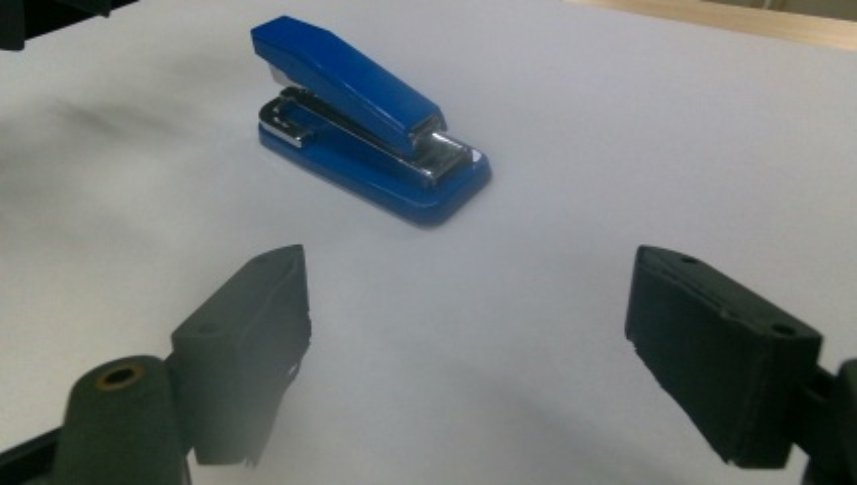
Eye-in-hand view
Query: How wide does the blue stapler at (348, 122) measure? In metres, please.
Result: Somewhere near 0.057m.
